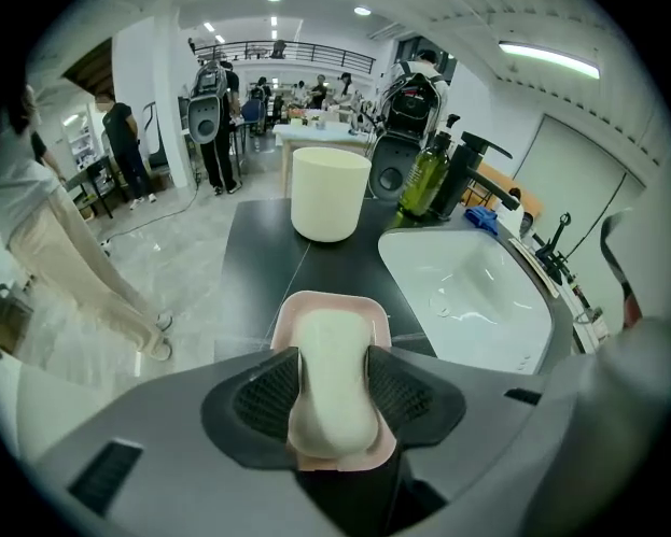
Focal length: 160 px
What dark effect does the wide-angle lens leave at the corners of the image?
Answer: Black, rounded vignetting
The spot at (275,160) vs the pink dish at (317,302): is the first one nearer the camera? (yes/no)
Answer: No
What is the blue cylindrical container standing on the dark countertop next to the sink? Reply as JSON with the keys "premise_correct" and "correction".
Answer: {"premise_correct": false, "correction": "The cylindrical container on the dark countertop is cream-white, not blue."}
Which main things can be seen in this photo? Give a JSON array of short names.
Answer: ["gripper", "soap-like white object", "dish", "cylindrical container", "bottle with pump", "sink", "black faucet", "countertop", "people", "tables", "railing", "ceiling lights"]
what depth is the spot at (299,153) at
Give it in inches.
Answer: 5.8
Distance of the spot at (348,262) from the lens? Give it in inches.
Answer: 7.7
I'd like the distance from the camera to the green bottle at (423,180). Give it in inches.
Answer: 9.5
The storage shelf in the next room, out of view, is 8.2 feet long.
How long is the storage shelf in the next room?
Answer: 8.2 feet
